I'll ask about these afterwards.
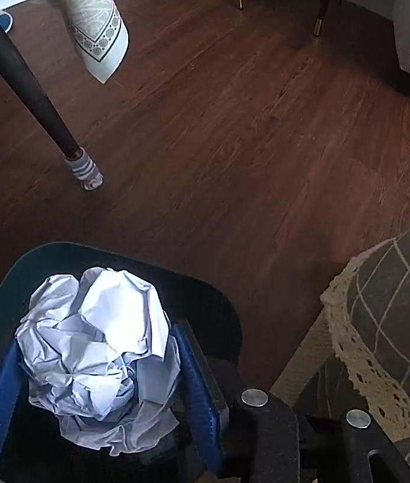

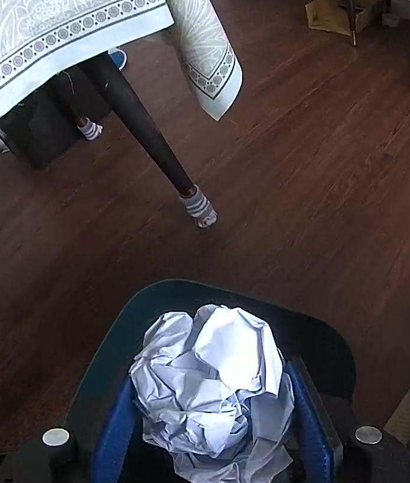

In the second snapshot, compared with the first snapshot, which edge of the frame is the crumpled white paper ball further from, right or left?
left
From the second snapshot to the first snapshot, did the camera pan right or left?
right
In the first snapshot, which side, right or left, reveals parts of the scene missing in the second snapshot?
right
